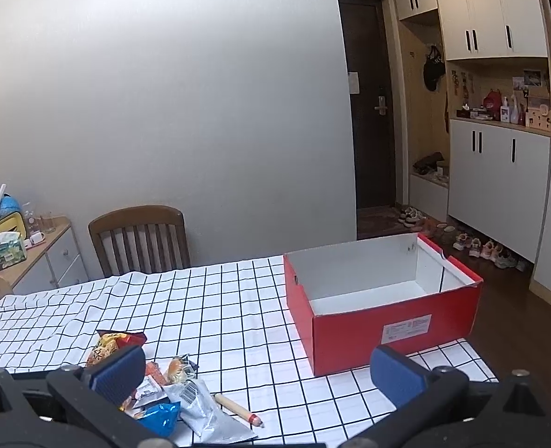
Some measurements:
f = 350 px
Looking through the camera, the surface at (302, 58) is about 4.4 feet away.
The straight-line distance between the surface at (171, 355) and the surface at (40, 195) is 3.9 feet.
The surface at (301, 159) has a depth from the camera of 4.9 feet.
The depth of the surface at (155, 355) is 1.8 feet.
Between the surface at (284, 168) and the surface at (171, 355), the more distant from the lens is the surface at (284, 168).
